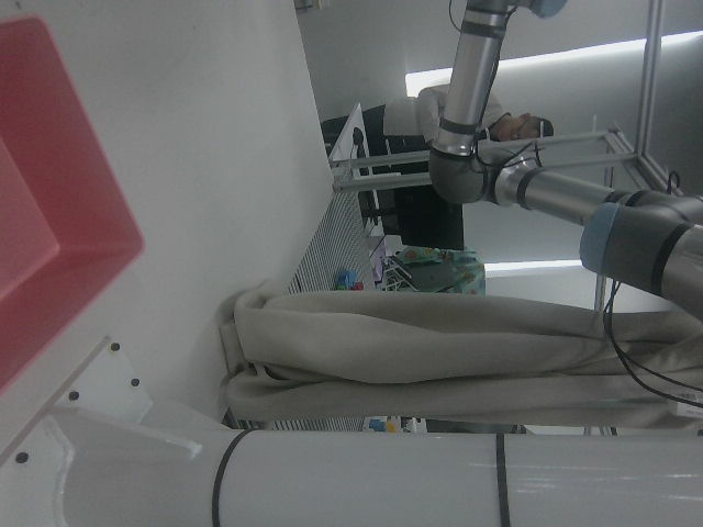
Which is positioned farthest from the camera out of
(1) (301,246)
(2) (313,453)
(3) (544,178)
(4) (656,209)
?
(1) (301,246)

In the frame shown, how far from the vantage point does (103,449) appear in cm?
51.6

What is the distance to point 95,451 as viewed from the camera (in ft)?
1.698

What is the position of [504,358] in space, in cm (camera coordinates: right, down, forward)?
(24.5, 15.9, 82.5)

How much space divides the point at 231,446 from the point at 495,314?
523 millimetres

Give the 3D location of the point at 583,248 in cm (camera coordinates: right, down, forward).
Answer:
(35.3, -1.9, 78.0)

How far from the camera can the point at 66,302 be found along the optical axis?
1.524 feet

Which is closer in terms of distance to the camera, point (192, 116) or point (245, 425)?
point (192, 116)

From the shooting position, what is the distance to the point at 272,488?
18.08 inches

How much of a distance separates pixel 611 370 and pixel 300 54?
1.098 metres

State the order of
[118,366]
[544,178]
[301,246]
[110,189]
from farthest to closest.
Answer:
[301,246], [544,178], [118,366], [110,189]

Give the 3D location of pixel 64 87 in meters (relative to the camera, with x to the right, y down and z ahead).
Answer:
(-0.262, -0.157, 0.457)

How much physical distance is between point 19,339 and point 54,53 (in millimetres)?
249

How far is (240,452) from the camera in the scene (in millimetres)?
480

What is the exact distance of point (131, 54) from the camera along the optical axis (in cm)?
69.9

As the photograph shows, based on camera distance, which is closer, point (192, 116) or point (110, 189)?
point (110, 189)

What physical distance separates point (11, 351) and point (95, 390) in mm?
180

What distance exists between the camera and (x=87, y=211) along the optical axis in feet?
1.726

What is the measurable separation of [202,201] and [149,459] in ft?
1.548

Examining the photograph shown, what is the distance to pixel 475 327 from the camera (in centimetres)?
85.0

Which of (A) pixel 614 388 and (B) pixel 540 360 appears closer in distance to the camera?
(A) pixel 614 388

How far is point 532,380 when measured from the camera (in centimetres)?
79.1

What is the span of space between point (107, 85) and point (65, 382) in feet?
1.209
